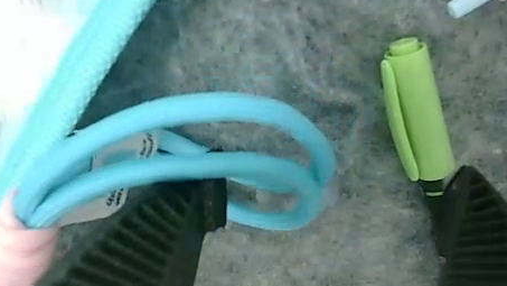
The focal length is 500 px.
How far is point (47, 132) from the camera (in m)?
0.118
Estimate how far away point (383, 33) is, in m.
0.141
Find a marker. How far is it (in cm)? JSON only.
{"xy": [414, 120], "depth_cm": 13.8}
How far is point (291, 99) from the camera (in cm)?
14.4
